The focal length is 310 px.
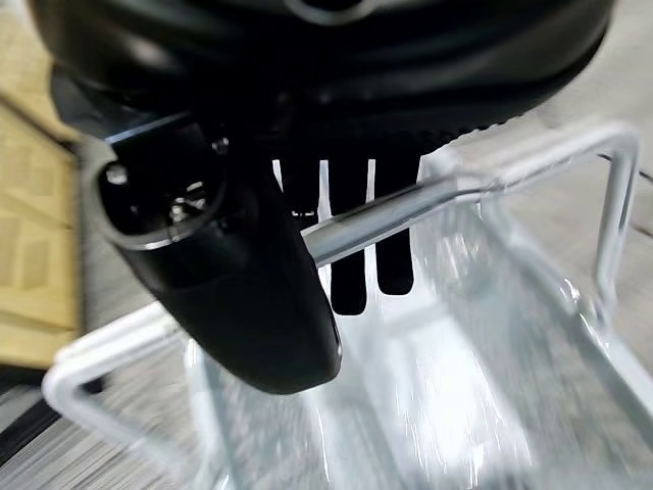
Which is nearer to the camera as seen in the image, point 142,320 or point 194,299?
point 194,299

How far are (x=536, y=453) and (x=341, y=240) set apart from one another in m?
0.334

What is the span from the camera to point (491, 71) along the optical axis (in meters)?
0.050

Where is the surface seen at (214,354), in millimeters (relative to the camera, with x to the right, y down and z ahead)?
(-25, 23, 70)

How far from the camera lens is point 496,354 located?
352mm

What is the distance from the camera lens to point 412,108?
2.17 inches

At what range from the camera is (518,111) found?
62mm

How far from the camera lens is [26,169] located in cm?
107.9

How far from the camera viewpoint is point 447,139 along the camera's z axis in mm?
70

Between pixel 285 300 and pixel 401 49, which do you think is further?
pixel 285 300

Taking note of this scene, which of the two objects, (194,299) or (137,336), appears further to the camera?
(137,336)

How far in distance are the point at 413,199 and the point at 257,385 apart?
0.077 metres

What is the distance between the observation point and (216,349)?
0.223 ft

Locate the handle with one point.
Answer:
(408, 203)

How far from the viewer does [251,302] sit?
62 millimetres

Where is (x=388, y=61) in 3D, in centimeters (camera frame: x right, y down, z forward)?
(0.9, -2.8, 4.5)
